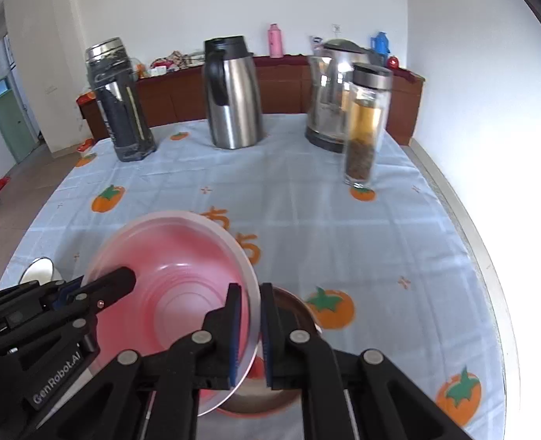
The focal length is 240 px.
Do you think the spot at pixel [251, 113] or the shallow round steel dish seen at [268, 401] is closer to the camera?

The shallow round steel dish seen at [268, 401] is closest.

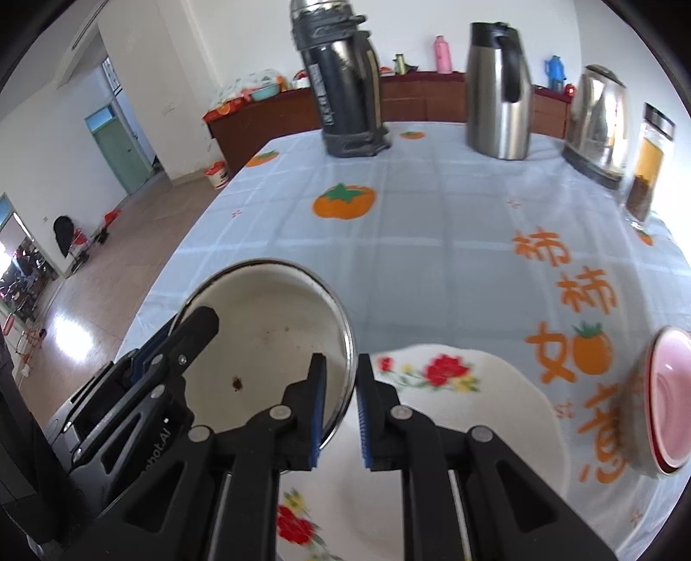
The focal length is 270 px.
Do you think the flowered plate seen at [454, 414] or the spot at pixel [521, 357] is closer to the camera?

The flowered plate seen at [454, 414] is closest.

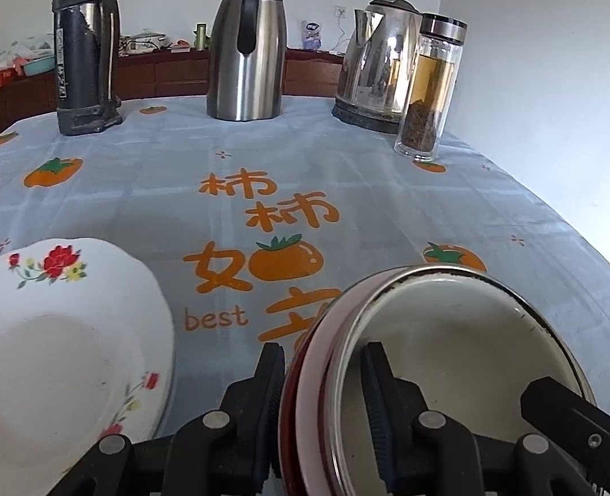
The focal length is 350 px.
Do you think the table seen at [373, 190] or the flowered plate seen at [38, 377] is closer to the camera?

The flowered plate is closest.

